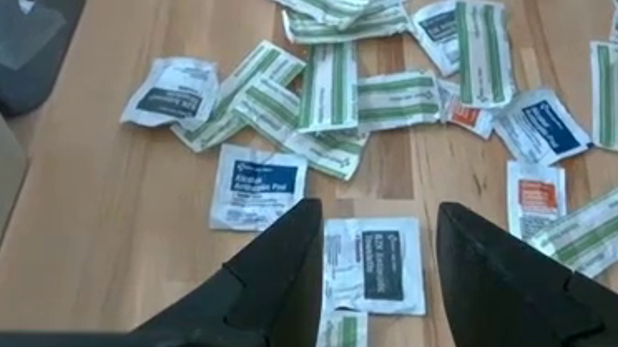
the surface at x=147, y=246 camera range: 11.6 in
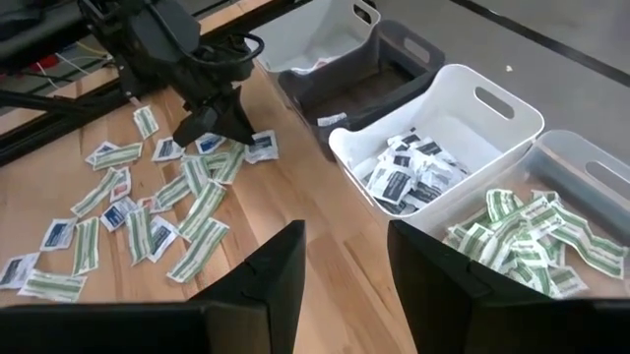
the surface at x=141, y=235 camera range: 17.1 in
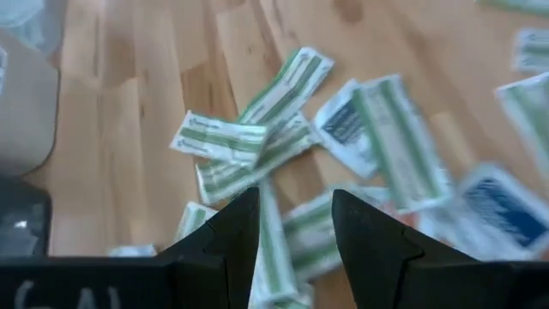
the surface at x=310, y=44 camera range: 8.6 in
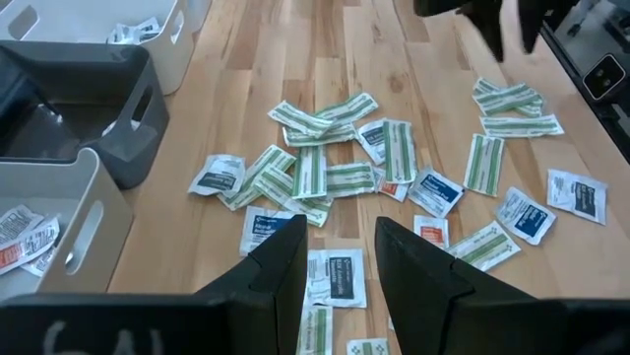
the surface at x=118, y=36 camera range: 17.0 in
